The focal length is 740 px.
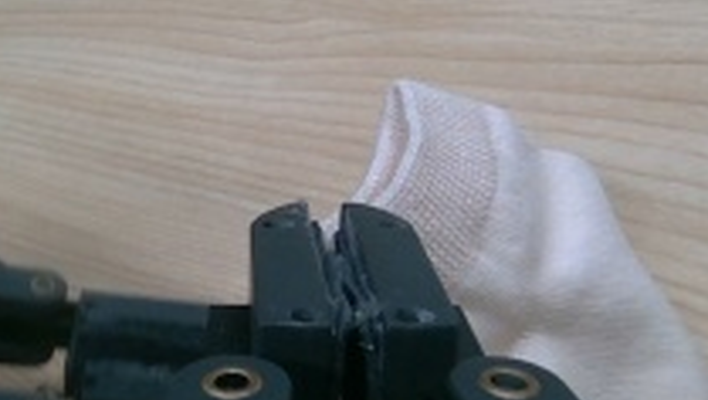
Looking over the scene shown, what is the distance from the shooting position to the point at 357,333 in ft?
0.270

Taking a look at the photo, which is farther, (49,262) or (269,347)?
(49,262)

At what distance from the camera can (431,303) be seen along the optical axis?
0.081 metres

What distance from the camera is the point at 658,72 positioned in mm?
194

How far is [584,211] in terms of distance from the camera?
6.31 inches

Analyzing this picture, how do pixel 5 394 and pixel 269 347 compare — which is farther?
pixel 5 394

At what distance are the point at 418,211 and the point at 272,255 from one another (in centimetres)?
7.1

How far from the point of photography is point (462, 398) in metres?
0.070

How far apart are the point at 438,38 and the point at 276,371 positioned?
0.172 metres

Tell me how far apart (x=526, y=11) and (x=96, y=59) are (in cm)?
15.9

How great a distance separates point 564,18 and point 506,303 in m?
0.104

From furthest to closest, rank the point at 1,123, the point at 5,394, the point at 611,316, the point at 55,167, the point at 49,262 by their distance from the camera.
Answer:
the point at 1,123
the point at 55,167
the point at 49,262
the point at 611,316
the point at 5,394

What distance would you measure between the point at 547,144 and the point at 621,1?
0.056 m

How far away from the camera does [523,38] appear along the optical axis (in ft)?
0.710

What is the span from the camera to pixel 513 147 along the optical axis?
0.171m

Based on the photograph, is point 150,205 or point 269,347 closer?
point 269,347

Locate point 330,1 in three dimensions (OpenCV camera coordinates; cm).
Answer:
(-0.9, -6.8, 25.7)

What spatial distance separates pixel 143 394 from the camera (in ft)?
0.376

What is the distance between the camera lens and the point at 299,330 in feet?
0.254

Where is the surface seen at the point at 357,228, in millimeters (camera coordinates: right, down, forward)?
(0, 4, 98)

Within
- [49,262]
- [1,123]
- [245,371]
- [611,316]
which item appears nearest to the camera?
[245,371]

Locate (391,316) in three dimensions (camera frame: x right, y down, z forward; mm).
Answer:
(4, 12, 78)
